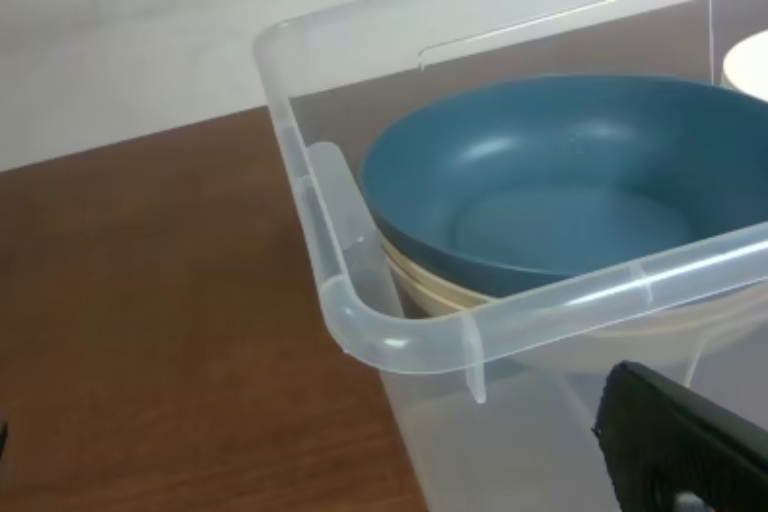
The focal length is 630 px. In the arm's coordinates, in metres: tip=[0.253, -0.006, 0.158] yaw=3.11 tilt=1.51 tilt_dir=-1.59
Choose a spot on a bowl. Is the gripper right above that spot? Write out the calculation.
Bowl: at (551, 176)
Spot straight below the gripper: below the picture
Gap right in the picture ≈ 0.116 m
Gap up in the picture ≈ 0.255 m
Picture right, in the arm's axes = (cos(yaw), sin(yaw)) = (cos(3.11), sin(3.11)) = (-1.000, 0.032)
Picture up, in the arm's axes = (-sin(yaw), cos(yaw)) = (-0.032, -1.000)
Move = gap right · picture right + gap up · picture up = 0.116 · (-1.000, 0.032) + 0.255 · (-0.032, -1.000) = (-0.124, -0.251) m
New position = tip + move = (0.253, -0.006) + (-0.124, -0.251) = (0.129, -0.257) m
Length of the move = √((-0.124)² + (-0.251)²) = 0.280 m
Lined up (within 0.02 m)? 0.280 ≥ 0.02, so no
